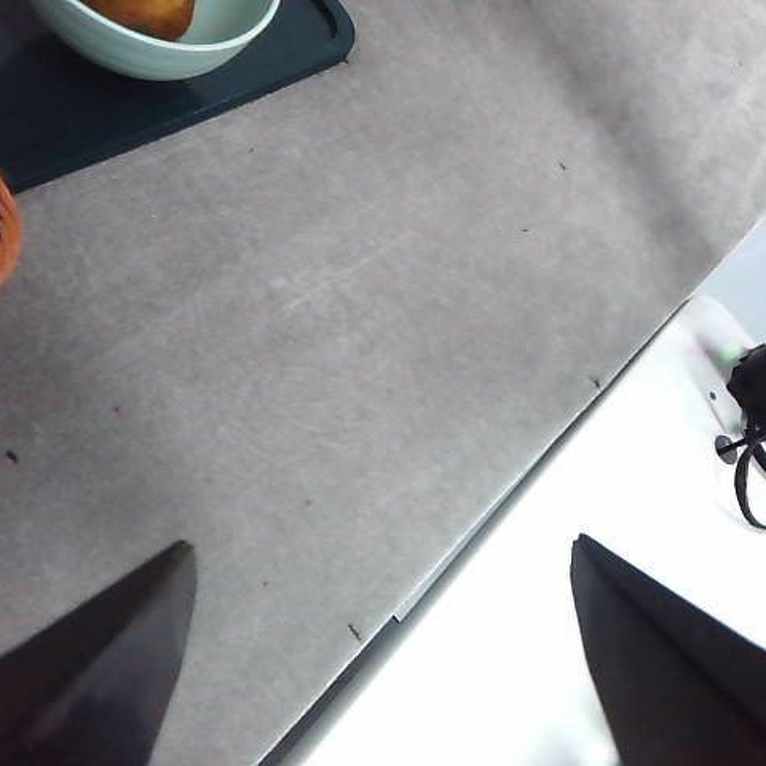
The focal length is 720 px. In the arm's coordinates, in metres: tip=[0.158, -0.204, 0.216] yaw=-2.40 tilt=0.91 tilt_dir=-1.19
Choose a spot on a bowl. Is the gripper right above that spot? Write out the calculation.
Bowl: at (184, 55)
Going straight down, the gripper lands at: (177, 672)
Gap right in the picture: about -0.043 m
Gap up in the picture: about 0.232 m
Picture right, in the arm's axes = (cos(yaw), sin(yaw)) = (cos(-2.40), sin(-2.40)) = (-0.737, -0.675)
Picture up, in the arm's axes = (-sin(yaw), cos(yaw)) = (0.675, -0.737)
Move = gap right * picture right + gap up * picture up = -0.043 * (-0.737, -0.675) + 0.232 * (0.675, -0.737) = (0.188, -0.142) m
New position = tip + move = (0.158, -0.204) + (0.188, -0.142) = (0.346, -0.346) m
Length of the move = sqrt(0.188^2 + (-0.142)^2) = 0.236 m
Lined up (within 0.02 m)? 0.236 >= 0.02, so no
